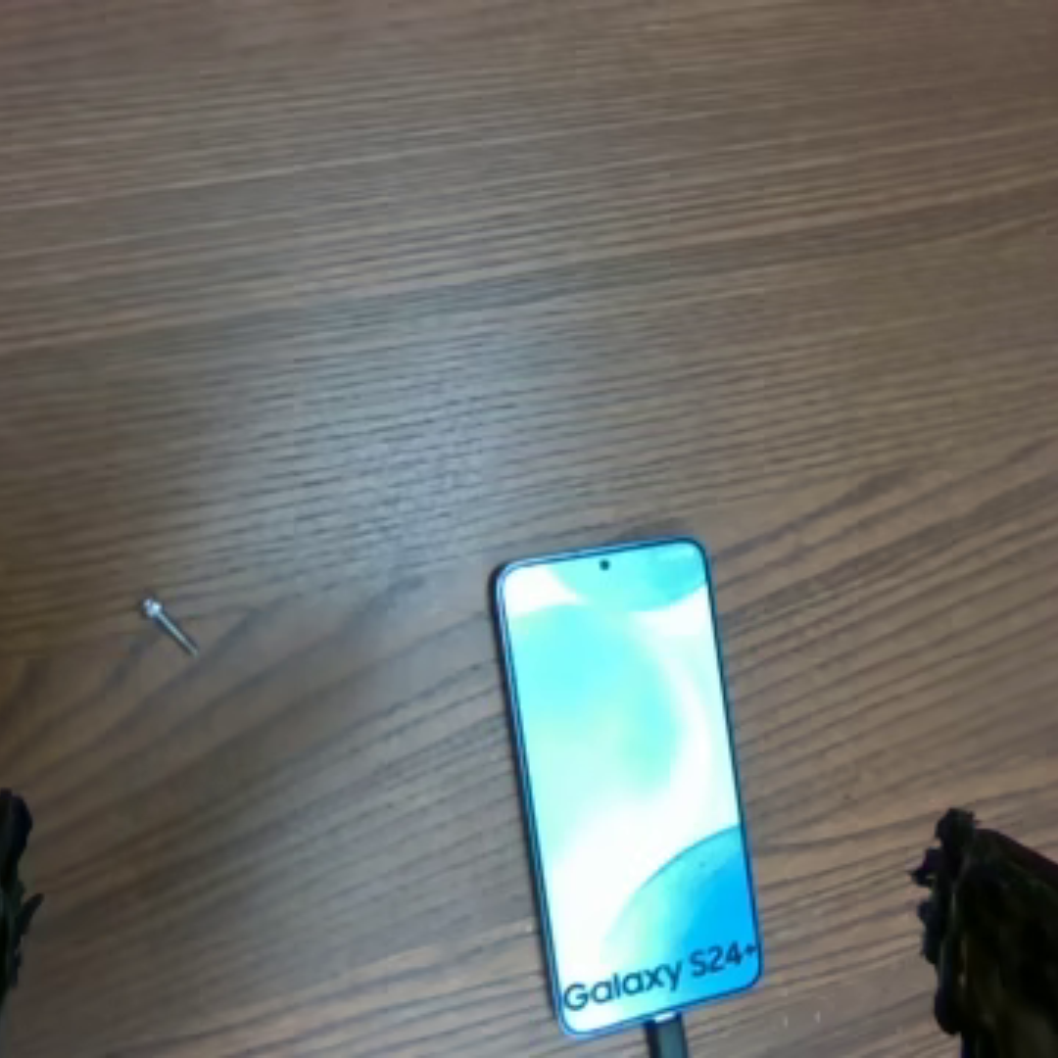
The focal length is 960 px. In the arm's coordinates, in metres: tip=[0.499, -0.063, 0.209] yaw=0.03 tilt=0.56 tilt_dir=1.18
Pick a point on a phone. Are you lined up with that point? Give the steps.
Phone: pixel (603, 612)
Spot straight below the gripper: (311, 670)
Error right in the picture ≈ 0.094 m
Error up in the picture ≈ 0.019 m
Picture right, in the arm's axes = (cos(yaw), sin(yaw)) = (cos(0.03), sin(0.03)) = (1.000, 0.030)
Picture up, in the arm's axes = (-sin(yaw), cos(yaw)) = (-0.030, 1.000)
Move = error right × picture right + error up × picture up = 0.094 × (1.000, 0.030) + 0.019 × (-0.030, 1.000) = (0.093, 0.022) m
Target = tip + move = (0.499, -0.063) + (0.093, 0.022) = (0.592, -0.041) m
Length of the move = √(0.093² + 0.022²) = 0.096 m
Lined up (within 0.02 m)? 0.096 ≥ 0.02, so no
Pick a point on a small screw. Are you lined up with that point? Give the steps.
Small screw: pixel (151, 603)
Spot straight below the gripper: (311, 670)
Error right in the picture ≈ -0.049 m
Error up in the picture ≈ 0.021 m
Picture right, in the arm's axes = (cos(yaw), sin(yaw)) = (cos(0.03), sin(0.03)) = (1.000, 0.030)
Picture up, in the arm's axes = (-sin(yaw), cos(yaw)) = (-0.030, 1.000)
Move = error right × picture right + error up × picture up = -0.049 × (1.000, 0.030) + 0.021 × (-0.030, 1.000) = (-0.050, 0.020) m
Target = tip + move = (0.499, -0.063) + (-0.050, 0.020) = (0.449, -0.043) m
Length of the move = √((-0.050)² + 0.020²) = 0.054 m
Lined up (within 0.02 m)? 0.054 ≥ 0.02, so no
